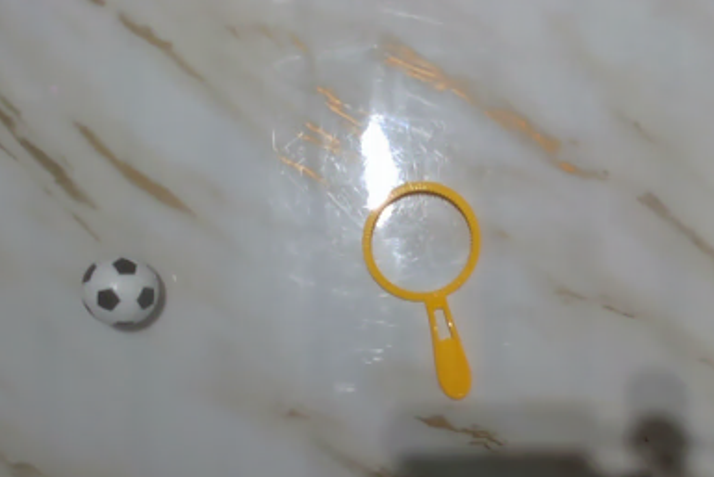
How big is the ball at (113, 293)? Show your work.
Real size ≈ 3.5 cm
Edges: (82, 293), (160, 293)
Size in pixels = 160 - 82 = 78 px
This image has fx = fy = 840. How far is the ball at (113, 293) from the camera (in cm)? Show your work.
Depth = focal length * real size / size in pixels = 840 * 3.5 / 78 = 37.7 cm
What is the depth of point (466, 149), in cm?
42.5
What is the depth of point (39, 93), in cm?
42.5
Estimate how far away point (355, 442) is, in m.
0.429
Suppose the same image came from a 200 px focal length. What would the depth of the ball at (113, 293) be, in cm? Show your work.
Depth = focal length * real size / size in pixels = 200 * 3.5 / 78 = 9.0 cm
